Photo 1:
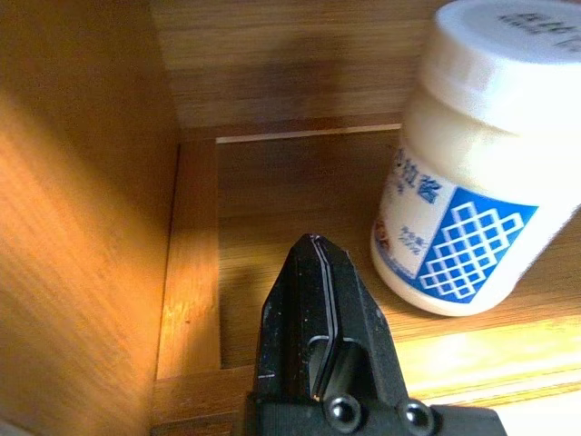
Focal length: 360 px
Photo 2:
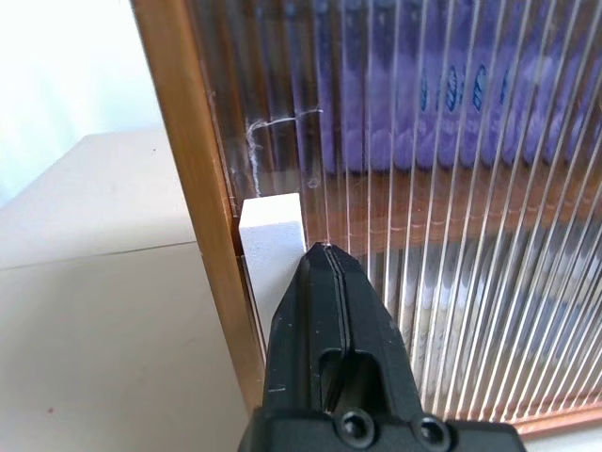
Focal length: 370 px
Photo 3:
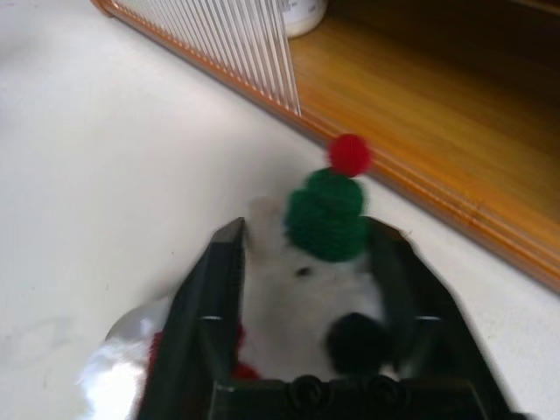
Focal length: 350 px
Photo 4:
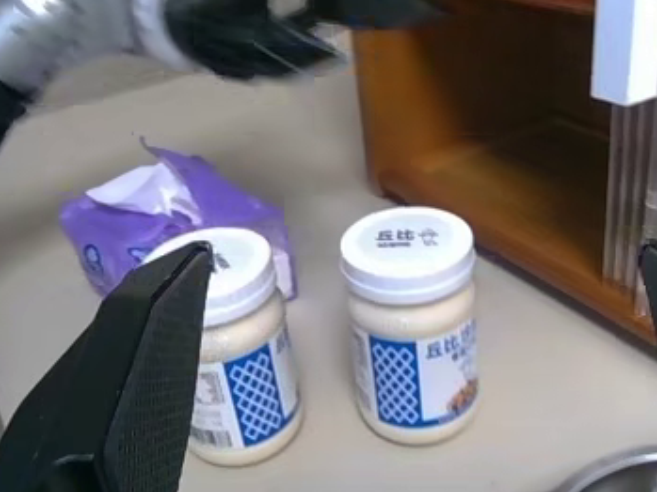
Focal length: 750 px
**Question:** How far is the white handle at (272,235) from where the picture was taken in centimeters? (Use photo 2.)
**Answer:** 9.5cm

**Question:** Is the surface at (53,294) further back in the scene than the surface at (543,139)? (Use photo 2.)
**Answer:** yes

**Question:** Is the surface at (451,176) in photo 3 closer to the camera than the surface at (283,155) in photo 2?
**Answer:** no

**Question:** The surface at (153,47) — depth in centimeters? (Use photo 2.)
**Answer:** 7.5cm

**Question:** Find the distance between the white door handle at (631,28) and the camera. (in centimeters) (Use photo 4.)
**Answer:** 27.0cm

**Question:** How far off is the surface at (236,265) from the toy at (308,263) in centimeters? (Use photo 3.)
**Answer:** 2.7cm

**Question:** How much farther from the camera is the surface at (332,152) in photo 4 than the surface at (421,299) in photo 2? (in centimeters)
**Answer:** 44.0cm

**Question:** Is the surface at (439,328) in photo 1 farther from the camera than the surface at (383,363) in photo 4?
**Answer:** no

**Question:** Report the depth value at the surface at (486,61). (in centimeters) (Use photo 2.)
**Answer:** 9.2cm

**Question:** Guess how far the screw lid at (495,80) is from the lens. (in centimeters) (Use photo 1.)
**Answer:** 8.1cm

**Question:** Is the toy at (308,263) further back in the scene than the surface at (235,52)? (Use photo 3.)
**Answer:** no

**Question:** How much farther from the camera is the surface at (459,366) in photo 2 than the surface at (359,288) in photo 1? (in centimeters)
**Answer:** 7.4cm

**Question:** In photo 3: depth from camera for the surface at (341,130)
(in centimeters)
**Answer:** 18.9cm

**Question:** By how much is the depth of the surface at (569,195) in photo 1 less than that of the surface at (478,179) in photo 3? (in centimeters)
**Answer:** 7.1cm

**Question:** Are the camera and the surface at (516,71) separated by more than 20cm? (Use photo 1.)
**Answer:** no

